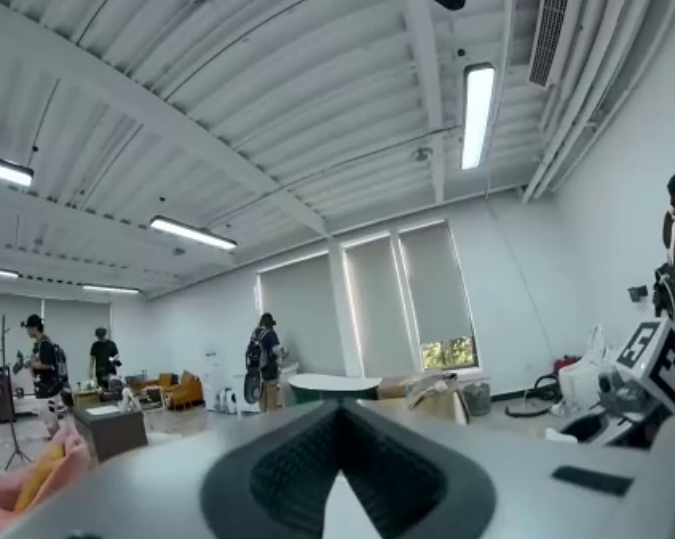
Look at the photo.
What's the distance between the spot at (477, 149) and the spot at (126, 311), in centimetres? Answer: about 753.1 centimetres
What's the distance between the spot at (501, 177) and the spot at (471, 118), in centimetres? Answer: about 171.6 centimetres
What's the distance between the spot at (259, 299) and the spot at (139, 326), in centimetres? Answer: about 328.3 centimetres
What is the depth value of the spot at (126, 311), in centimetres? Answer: about 486.0 centimetres
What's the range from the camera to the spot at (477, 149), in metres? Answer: about 1.869 metres
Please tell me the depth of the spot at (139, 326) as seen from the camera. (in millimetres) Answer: about 4595 millimetres
